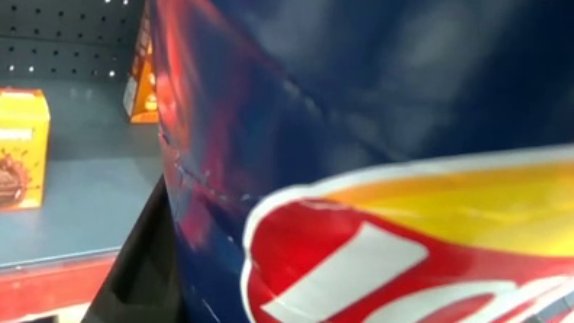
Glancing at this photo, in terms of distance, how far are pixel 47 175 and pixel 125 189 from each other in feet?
0.247

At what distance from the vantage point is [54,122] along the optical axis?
51.5 centimetres

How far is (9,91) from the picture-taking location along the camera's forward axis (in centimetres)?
36.0

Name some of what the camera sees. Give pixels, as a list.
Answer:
- chips can [379,132]

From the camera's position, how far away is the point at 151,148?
543 mm

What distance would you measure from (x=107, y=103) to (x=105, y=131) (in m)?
0.053

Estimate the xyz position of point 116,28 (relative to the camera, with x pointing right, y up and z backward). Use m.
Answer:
(-0.214, 0.166, -0.587)

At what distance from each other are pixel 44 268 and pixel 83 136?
18.1 centimetres

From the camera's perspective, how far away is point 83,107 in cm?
55.1

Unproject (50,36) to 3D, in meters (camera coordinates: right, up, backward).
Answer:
(-0.282, 0.148, -0.552)

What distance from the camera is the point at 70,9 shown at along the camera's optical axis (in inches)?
21.37

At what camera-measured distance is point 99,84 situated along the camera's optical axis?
1.954 feet

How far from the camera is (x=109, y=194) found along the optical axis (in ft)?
1.521

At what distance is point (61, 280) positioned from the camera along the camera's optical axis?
1.261 ft
